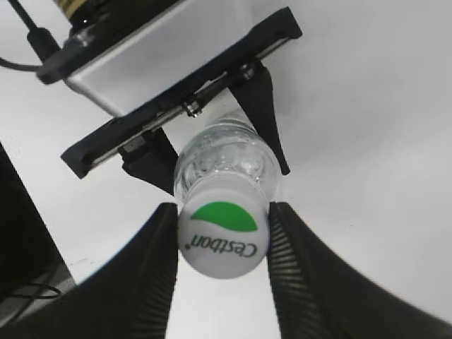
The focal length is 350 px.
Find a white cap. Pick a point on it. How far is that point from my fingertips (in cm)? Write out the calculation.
Where the fingertips would meet: at (224, 228), depth ≈ 12.1 cm
White cap: at (223, 222), depth ≈ 10.9 cm
Forward = object depth - fingertip depth = 10.9 - 12.1 = -1.2 cm
Right of the fingertips ≈ 0.0 cm
Down from the fingertips ≈ -0.5 cm
Straight-line distance = sqrt(forward^2 + right^2 + down^2) = sqrt((-1.2)^2 + 0.0^2 + (-0.5)^2) = 1.3 cm
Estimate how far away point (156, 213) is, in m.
0.11
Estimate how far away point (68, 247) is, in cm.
30.8
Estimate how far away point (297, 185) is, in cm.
29.3
